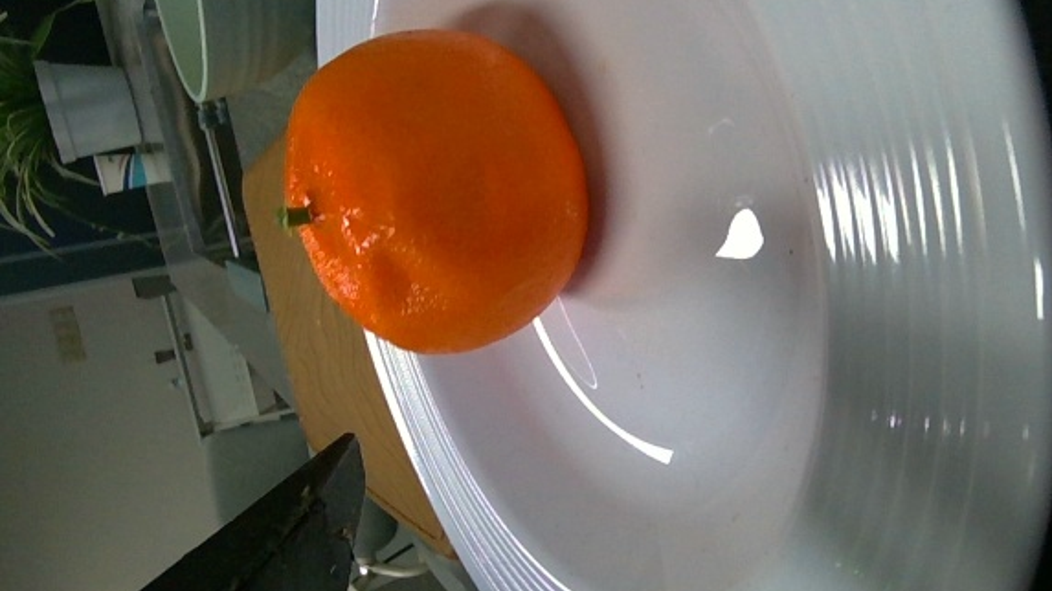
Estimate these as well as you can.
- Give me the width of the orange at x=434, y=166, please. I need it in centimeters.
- ~6.4 centimeters
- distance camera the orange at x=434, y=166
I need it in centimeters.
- ~14.0 centimeters
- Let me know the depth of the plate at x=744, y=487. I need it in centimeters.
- ~13.3 centimeters
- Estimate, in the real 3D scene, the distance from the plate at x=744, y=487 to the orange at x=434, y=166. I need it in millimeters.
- ~84 millimeters
